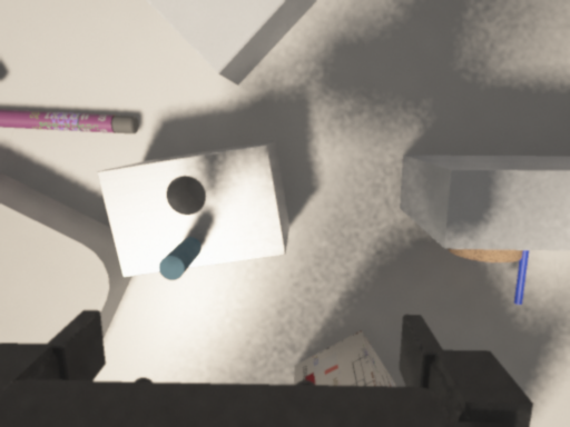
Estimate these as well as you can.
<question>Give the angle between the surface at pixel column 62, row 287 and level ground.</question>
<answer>Approx. 0°.</answer>
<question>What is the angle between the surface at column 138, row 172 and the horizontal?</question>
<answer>Approx. 0°.</answer>
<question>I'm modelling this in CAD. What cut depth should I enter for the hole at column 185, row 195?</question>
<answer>Approx. 3.8 centimeters.</answer>
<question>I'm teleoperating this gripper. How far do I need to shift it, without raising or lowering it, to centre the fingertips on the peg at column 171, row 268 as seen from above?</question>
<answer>Approx. 4.2 centimeters.</answer>
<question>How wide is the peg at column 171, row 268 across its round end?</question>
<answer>Approx. 1.2 centimeters.</answer>
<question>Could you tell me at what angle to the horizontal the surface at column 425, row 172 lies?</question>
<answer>Approx. 90°.</answer>
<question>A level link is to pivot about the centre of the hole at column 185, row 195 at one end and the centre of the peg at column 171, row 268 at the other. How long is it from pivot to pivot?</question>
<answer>Approx. 2.7 centimeters.</answer>
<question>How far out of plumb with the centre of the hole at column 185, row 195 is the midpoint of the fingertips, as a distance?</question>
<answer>Approx. 5.5 centimeters.</answer>
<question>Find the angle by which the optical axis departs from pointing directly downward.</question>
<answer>Approx. 12°.</answer>
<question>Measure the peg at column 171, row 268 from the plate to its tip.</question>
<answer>Approx. 3.2 centimeters.</answer>
